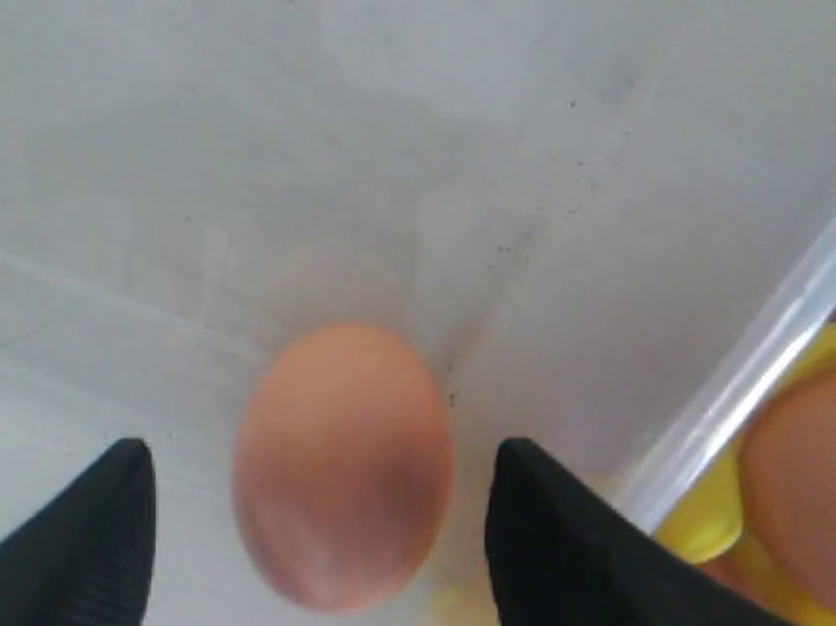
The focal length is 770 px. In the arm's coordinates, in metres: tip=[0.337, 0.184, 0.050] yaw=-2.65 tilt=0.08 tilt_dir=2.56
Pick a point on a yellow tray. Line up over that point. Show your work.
Yellow tray: at (712, 517)
Going straight down, the gripper lands at: (331, 492)
Offset right in the image ≈ 0.064 m
Offset up in the image ≈ -0.007 m
Image right, in the arm's axes = (cos(yaw), sin(yaw)) = (cos(-2.65), sin(-2.65)) = (-0.882, -0.472)
Image up, in the arm's axes = (-sin(yaw), cos(yaw)) = (0.472, -0.882)
Move = offset right × image right + offset up × image up = 0.064 × (-0.882, -0.472) + (-0.007) × (0.472, -0.882) = (-0.060, -0.024) m
Target = tip + move = (0.337, 0.184) + (-0.060, -0.024) = (0.277, 0.160) m
Distance to move = √((-0.060)² + (-0.024)²) = 0.065 m
Already lined up (within 0.02 m)? 0.065 ≥ 0.02, so no
